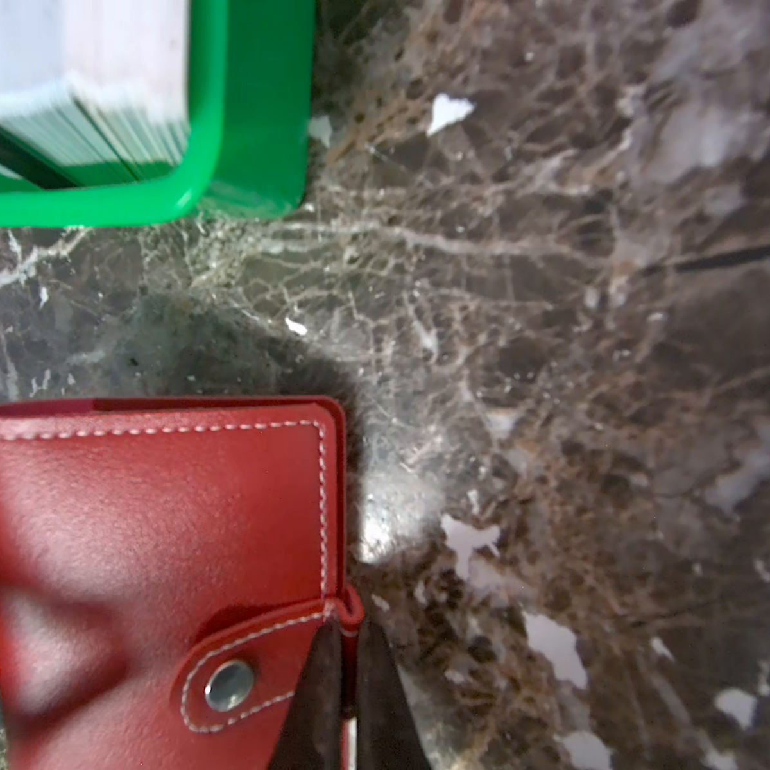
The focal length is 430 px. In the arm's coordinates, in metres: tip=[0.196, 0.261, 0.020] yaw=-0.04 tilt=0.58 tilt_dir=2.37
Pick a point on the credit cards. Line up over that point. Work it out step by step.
Credit cards: pixel (68, 81)
Spot straight below the gripper: (359, 622)
Gap right in the picture ≈ -0.025 m
Gap up in the picture ≈ 0.096 m
Picture right, in the arm's axes = (cos(yaw), sin(yaw)) = (cos(-0.04), sin(-0.04)) = (0.999, -0.040)
Picture up, in the arm's axes = (-sin(yaw), cos(yaw)) = (0.040, 0.999)
Move = gap right * picture right + gap up * picture up = -0.025 * (0.999, -0.040) + 0.096 * (0.040, 0.999) = (-0.021, 0.097) m
Target = tip + move = (0.196, 0.261) + (-0.021, 0.097) = (0.175, 0.358) m
Distance to move = sqrt((-0.021)^2 + 0.097^2) = 0.099 m
Lined up already (within 0.02 m)? 0.099 >= 0.02, so no
